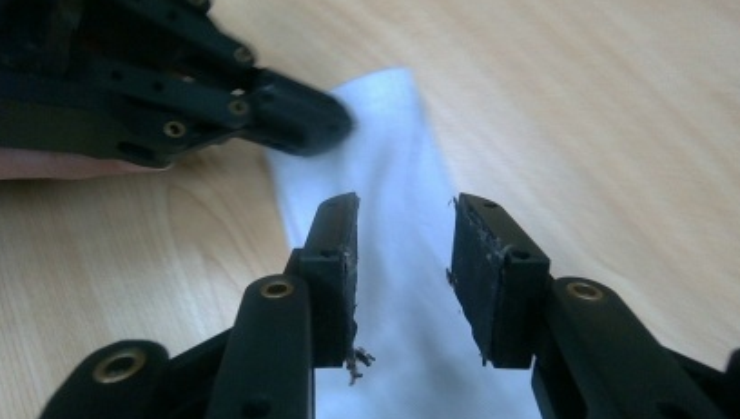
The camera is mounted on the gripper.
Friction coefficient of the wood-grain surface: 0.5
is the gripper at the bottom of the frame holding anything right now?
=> No, its jaws are open with nothing gripped between them.
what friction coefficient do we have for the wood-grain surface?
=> 0.5
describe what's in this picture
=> Open black gripper jaws are over a strip of white cloth on a light wood-grain surface, with another black robotic finger reaching in from the upper left.
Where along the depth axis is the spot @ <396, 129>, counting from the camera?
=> 6.6 in.
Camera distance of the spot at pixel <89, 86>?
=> 3.8 in.
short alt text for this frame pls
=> Black robot grippers over white cloth
